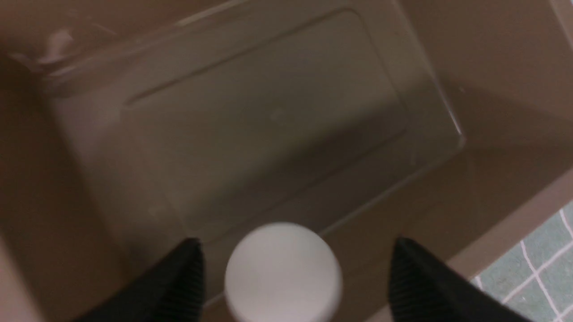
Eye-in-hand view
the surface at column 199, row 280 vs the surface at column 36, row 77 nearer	the surface at column 199, row 280
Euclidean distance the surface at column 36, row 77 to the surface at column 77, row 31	1.4 inches
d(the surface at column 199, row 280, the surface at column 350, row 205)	6.9 inches
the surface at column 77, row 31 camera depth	9.1 inches
